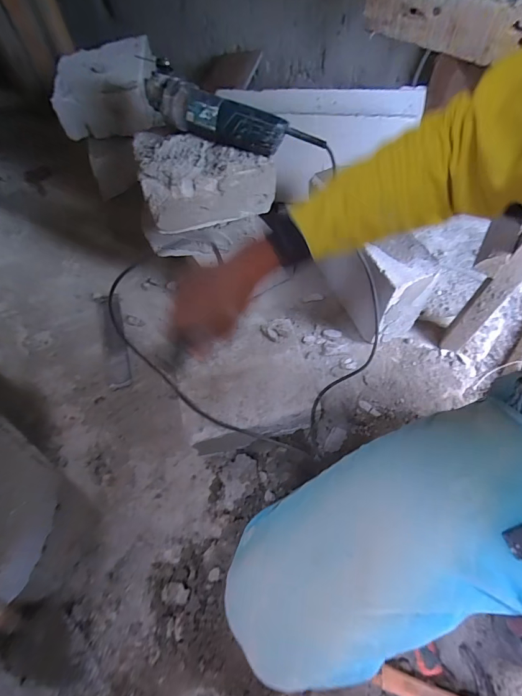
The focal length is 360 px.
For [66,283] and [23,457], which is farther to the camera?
[66,283]

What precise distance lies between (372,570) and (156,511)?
459 millimetres

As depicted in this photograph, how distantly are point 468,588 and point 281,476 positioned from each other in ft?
1.155

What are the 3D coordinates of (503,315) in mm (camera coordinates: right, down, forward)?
(549, -72, 806)

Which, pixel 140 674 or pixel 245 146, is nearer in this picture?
pixel 140 674

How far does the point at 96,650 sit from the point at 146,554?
0.134 metres

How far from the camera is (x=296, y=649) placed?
0.254m

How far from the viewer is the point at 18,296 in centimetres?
90.7

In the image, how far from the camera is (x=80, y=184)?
3.733 feet

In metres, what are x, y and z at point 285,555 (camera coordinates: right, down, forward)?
(0.019, 0.162, 0.278)

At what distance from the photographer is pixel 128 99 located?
0.818 metres

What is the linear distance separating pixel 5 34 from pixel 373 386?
62.80 inches

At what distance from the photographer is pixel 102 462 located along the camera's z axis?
67.5cm

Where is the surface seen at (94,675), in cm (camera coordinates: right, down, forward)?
(-23.8, 46.7, 50.8)

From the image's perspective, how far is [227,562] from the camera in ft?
1.746

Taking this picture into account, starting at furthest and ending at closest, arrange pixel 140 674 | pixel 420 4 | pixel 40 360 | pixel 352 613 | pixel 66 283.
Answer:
pixel 66 283 > pixel 40 360 > pixel 140 674 > pixel 420 4 > pixel 352 613

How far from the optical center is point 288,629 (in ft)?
0.835

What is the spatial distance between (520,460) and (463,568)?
4.33 inches

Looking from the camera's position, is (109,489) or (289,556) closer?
(289,556)

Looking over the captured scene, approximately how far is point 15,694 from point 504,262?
95.8cm

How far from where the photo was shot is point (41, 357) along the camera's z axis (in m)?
0.812

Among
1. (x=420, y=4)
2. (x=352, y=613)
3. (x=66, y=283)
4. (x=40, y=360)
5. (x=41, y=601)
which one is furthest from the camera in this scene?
(x=66, y=283)

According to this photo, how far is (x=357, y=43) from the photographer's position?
110.2 cm
